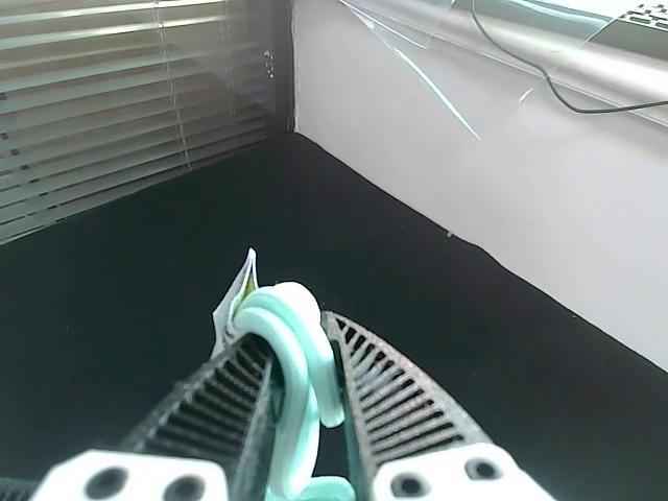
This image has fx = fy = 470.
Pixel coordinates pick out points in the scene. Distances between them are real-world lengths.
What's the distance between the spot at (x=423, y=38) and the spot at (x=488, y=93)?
9.5 cm

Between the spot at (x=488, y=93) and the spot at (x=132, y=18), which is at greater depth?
The spot at (x=132, y=18)

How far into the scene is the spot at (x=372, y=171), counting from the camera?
67.7 cm

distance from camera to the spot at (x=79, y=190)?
62.5 cm

